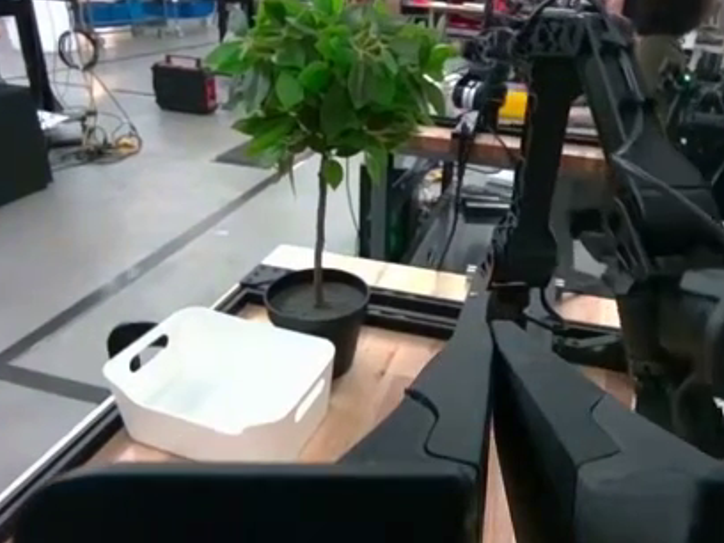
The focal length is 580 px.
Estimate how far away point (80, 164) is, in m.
3.742
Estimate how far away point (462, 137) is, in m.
1.789
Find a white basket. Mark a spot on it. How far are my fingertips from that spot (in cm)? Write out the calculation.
Where the fingertips would meet: pixel (498, 350), depth ≈ 11.0 cm
White basket: pixel (222, 401), depth ≈ 63.1 cm
Ahead = object depth - fingertip depth = 63.1 - 11.0 = 52.1 cm
Right of the fingertips ≈ -25.6 cm
Down from the fingertips ≈ 14.8 cm
Straight-line distance = sqrt(ahead^2 + right^2 + down^2) = sqrt(52.1^2 + (-25.6)^2 + 14.8^2) = 59.9 cm
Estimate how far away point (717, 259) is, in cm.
41.1
